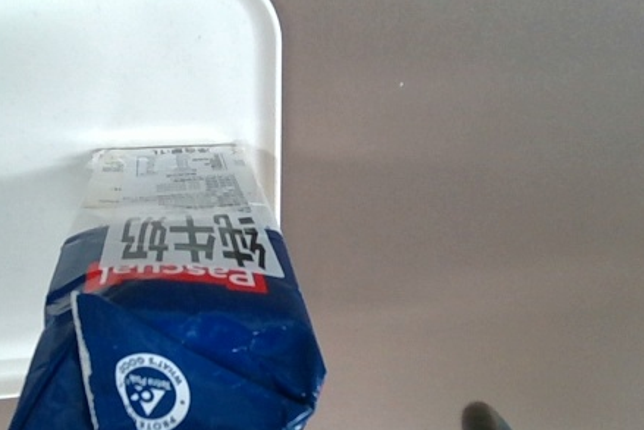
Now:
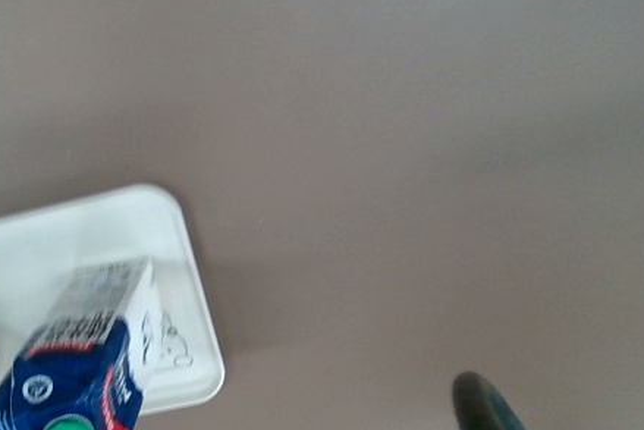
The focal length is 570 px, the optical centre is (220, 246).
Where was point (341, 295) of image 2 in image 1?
[480, 231]
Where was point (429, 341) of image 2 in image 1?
[571, 314]
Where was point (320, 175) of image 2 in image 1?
[522, 19]
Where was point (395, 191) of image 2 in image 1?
[620, 72]
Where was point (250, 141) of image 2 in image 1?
out of view
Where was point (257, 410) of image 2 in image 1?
hidden
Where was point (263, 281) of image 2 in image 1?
[374, 190]
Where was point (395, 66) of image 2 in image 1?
out of view
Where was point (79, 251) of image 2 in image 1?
[67, 84]
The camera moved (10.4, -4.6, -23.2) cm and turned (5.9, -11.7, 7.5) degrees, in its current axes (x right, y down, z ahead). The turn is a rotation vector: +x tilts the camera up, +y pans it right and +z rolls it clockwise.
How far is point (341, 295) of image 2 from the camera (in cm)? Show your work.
Match in image 1: (480, 231)
Lens distortion: small
Without the rotation = (480, 231) rotated by (-5.9, 11.7, -7.5) degrees = (636, 245)
Shift in x = 636 − 341 = 295 px
Pixels from centre = 636 − 220 = 416 px
Depth = (focal length × move right − pixels from centre × move ahead) ÷ shift = (570 × 10.4 − 416 × (-23.2)) ÷ 295 = (5928 − (-9651.2)) ÷ 295 = 15579.2 ÷ 295 = 52.8 cm
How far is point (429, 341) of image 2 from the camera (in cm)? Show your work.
Match in image 1: (571, 314)
Lens distortion: small
Without the rotation = (571, 314) rotated by (-5.9, 11.7, -7.5) degrees = (777, 327)
Shift in x = 777 − 429 = 348 px
Pixels from centre = 777 − 220 = 557 px
Depth = (focal length × move right − pixels from centre × move ahead) ÷ shift = (570 × 10.4 − 557 × (-23.2)) ÷ 348 = (5928 − (-12922.4)) ÷ 348 = 18850.4 ÷ 348 = 54.2 cm
